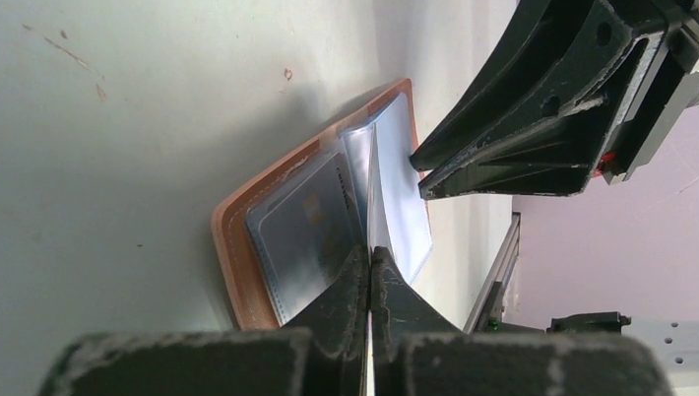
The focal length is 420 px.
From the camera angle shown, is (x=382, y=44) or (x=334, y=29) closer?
(x=334, y=29)

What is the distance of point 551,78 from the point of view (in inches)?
6.38

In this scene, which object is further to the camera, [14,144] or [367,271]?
[367,271]

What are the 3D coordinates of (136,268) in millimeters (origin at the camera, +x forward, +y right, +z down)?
(101, -49, 16)

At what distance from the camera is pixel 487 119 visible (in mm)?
205

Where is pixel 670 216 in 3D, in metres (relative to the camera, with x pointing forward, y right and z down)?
(0.600, 0.482, 0.027)

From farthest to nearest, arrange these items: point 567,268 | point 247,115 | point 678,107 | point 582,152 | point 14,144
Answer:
point 567,268
point 582,152
point 678,107
point 247,115
point 14,144

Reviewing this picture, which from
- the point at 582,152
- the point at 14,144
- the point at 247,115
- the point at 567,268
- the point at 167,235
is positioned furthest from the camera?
the point at 567,268

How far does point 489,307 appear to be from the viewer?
1.567 feet

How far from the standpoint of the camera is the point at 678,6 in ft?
0.419

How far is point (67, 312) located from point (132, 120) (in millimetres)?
42

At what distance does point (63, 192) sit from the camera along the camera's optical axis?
0.086 metres

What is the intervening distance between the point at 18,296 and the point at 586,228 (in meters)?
0.738

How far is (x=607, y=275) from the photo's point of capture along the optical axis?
0.670 meters

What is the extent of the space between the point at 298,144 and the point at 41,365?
9.5 centimetres

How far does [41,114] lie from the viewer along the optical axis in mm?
82

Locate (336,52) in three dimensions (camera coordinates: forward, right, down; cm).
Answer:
(17.1, -0.5, -5.8)

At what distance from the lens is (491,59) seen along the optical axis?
0.641 ft

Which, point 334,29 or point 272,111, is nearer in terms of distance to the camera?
point 272,111

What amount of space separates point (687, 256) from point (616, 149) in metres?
0.578

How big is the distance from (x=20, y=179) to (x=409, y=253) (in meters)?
0.165

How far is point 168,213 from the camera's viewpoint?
0.107 m

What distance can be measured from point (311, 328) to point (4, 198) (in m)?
0.059
